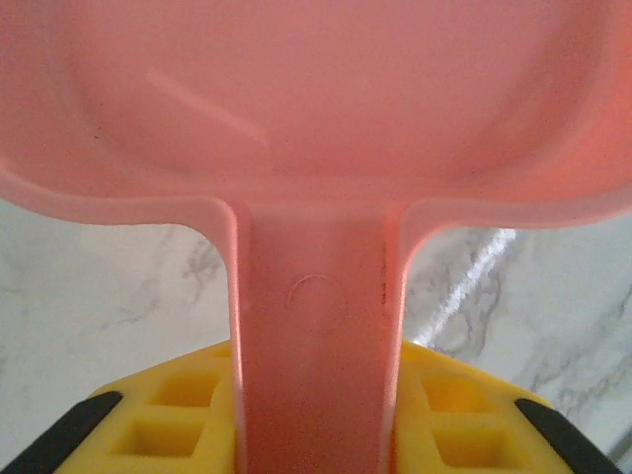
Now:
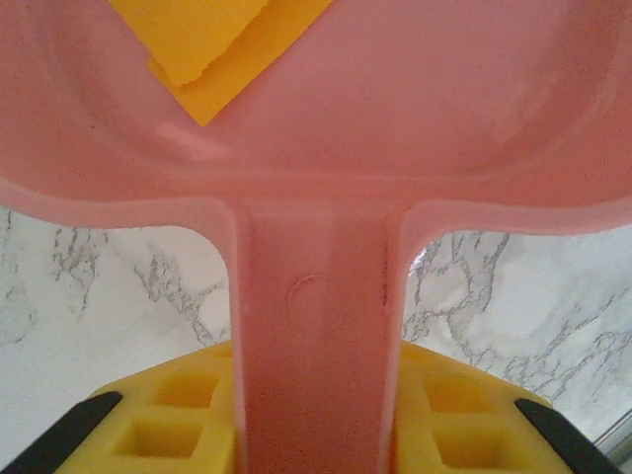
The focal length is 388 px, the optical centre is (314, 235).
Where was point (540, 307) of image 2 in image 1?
[518, 359]
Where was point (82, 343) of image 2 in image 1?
[181, 331]
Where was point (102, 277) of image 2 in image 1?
[216, 281]
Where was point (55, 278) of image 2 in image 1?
[184, 276]
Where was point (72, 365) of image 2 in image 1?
[166, 349]
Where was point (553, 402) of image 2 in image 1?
hidden
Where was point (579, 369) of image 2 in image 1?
hidden
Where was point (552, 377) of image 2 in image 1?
hidden
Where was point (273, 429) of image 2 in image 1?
moved
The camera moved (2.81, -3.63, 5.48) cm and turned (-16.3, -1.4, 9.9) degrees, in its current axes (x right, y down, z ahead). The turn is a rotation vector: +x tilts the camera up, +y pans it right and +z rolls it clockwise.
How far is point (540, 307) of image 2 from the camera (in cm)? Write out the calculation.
Same point in image 1: (518, 359)
Lens distortion: small
With the camera's turn undone = (518, 359) rotated by (16.3, 1.4, -9.9) degrees = (531, 210)
Disparity in y = 210 − 307 = -97 px
Pixels from centre = 210 − 235 = -25 px
Depth = (focal length × move down − pixels from centre × move ahead) / disparity = (388 × (-3.63) − (-25) × 5.48) / (-97) = (-1408.44 − (-137)) / (-97) = -1271.44 / (-97) = 13.1 cm
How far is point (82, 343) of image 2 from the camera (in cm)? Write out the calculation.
Same point in image 1: (181, 331)
Lens distortion: small
With the camera's turn undone = (181, 331) rotated by (16.3, 1.4, -9.9) degrees = (204, 239)
Disparity in x = 204 − 82 = 122 px
Pixels from centre = 204 − 314 = -110 px
Depth = (focal length × move right − pixels from centre × move ahead) / disparity = (388 × 2.81 − (-110) × 5.48) / 122 = (1090.28 − (-602.8)) / 122 = 1693.08 / 122 = 13.9 cm
